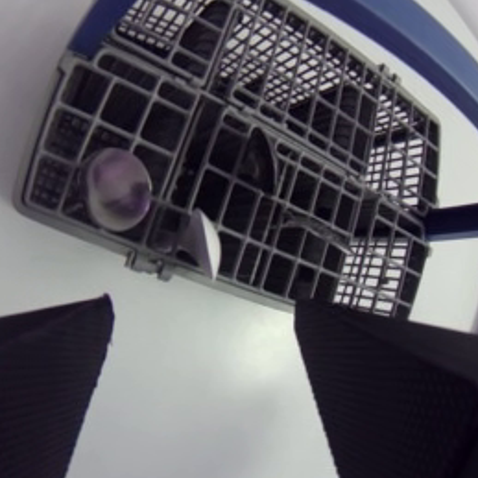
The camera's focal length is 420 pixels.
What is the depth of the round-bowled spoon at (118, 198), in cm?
14.7
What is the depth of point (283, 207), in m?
0.186
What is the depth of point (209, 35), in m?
0.183
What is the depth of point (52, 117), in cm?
14.6
